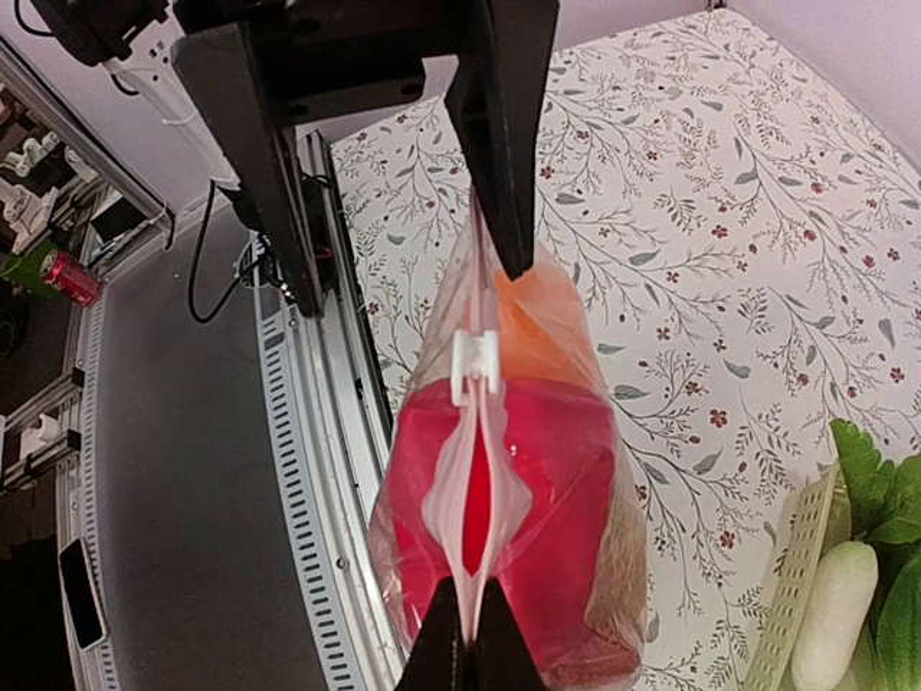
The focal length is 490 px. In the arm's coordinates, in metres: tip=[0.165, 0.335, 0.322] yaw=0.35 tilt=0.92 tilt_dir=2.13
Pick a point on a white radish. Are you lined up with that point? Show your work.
White radish: pixel (845, 575)
Spot straight below the gripper: (569, 569)
Error right in the image ≈ 0.207 m
Error up in the image ≈ -0.037 m
Image right, in the arm's axes = (cos(yaw), sin(yaw)) = (cos(0.35), sin(0.35)) = (0.939, 0.343)
Image up, in the arm's axes = (-sin(yaw), cos(yaw)) = (-0.343, 0.939)
Move = error right * image right + error up * image up = 0.207 * (0.939, 0.343) + (-0.037) * (-0.343, 0.939) = (0.207, 0.036) m
Target = tip + move = (0.165, 0.335) + (0.207, 0.036) = (0.372, 0.371) m
Distance to move = sqrt(0.207^2 + 0.036^2) = 0.210 m
Lined up (within 0.02 m)? 0.210 >= 0.02, so no
